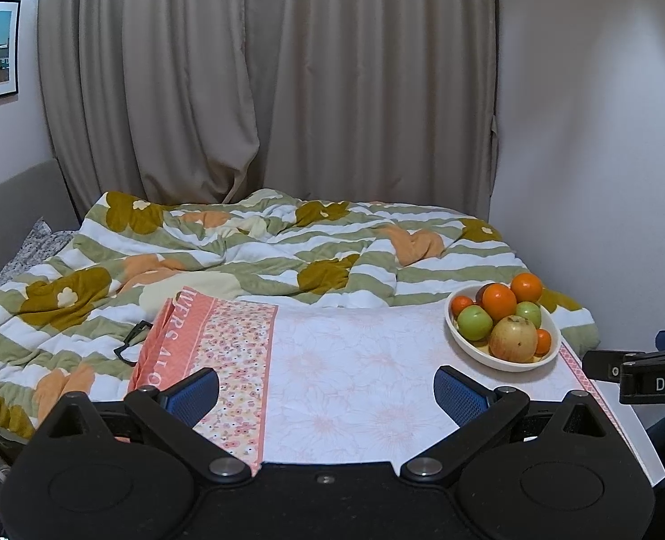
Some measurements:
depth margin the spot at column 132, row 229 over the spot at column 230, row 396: 25 in
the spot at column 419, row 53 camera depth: 48 in
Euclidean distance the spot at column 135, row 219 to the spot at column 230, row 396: 36 in
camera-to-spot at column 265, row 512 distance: 2 in
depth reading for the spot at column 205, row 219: 46 in
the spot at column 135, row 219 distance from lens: 40 in
